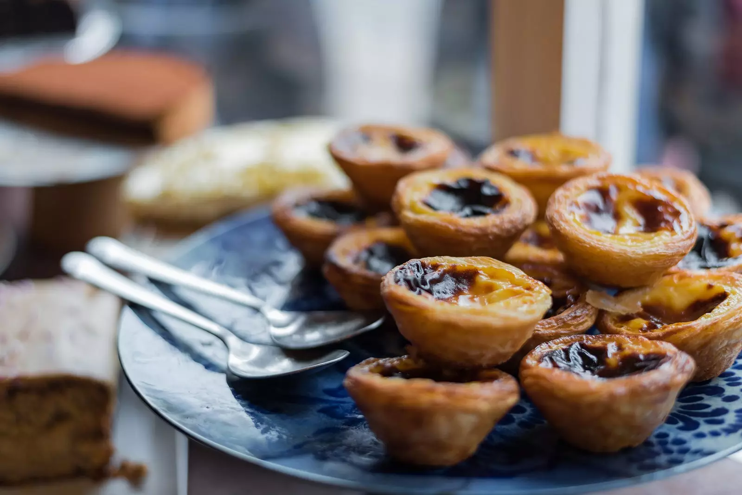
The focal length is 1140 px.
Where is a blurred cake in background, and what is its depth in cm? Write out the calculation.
Location: (231, 171)
Edge pixels: (126, 198), (337, 129)
Apparent size = sqrt((337 - 126)^2 + (198 - 129)^2) = 222 px
True size: about 17.7 cm
Distance from the camera = focal length * true size / apparent size = 1140 * 17.7 / 222 = 90.9 cm
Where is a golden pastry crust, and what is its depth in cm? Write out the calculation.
Location: (429, 408)
Edge pixels: (350, 396), (503, 415)
Apparent size = sqrt((503 - 350)^2 + (415 - 396)^2) = 154 px
True size: about 6.0 cm
Distance from the camera = focal length * true size / apparent size = 1140 * 6.0 / 154 = 44.4 cm
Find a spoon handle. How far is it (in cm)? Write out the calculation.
Location: (165, 271)
Edge pixels: (88, 244), (268, 308)
Apparent size = sqrt((268 - 88)^2 + (308 - 244)^2) = 191 px
True size: about 9.8 cm
Distance from the camera = focal length * true size / apparent size = 1140 * 9.8 / 191 = 58.5 cm
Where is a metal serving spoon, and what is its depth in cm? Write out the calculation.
Location: (277, 319)
Edge pixels: (85, 248), (373, 328)
Apparent size = sqrt((373 - 85)^2 + (328 - 248)^2) = 299 px
True size: about 14.2 cm
Distance from the camera = focal length * true size / apparent size = 1140 * 14.2 / 299 = 54.1 cm
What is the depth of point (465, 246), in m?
0.512
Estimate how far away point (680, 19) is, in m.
0.880
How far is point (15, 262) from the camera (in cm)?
96.8
